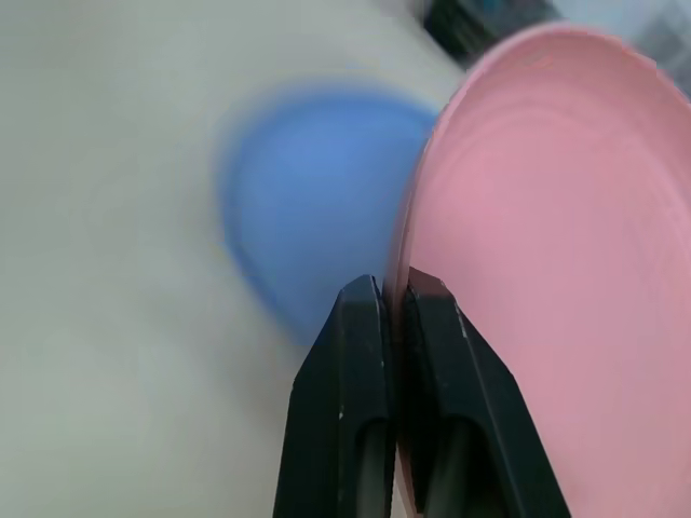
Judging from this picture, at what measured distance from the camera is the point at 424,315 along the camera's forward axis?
0.071m

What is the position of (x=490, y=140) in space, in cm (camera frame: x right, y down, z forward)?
(4.7, -3.8, 13.6)

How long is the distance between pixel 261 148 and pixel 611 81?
6.60 inches

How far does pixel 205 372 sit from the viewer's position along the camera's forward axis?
185 millimetres

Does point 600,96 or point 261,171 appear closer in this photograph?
point 600,96

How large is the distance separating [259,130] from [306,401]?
20.9 centimetres

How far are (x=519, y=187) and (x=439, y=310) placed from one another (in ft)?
0.298

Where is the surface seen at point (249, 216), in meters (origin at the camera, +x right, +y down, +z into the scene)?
(-0.047, -0.022, 0.218)

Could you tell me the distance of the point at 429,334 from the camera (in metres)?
0.068

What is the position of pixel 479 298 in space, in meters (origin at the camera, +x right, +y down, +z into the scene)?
(0.040, 0.011, 0.125)

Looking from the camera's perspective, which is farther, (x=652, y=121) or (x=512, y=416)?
(x=652, y=121)

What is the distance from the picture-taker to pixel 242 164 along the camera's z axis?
0.229 m

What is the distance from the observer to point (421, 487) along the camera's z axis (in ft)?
0.220

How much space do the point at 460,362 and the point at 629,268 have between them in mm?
148

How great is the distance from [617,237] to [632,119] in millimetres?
48

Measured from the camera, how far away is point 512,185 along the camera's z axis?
142mm

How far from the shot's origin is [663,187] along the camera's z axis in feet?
0.604

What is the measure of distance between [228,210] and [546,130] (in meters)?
0.153

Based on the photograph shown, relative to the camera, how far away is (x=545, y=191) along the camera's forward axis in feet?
0.499

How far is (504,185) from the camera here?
0.140 meters

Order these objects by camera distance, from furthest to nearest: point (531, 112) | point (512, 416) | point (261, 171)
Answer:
1. point (261, 171)
2. point (531, 112)
3. point (512, 416)

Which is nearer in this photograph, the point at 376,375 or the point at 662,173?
the point at 376,375

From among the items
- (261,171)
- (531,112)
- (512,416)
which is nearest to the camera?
(512,416)
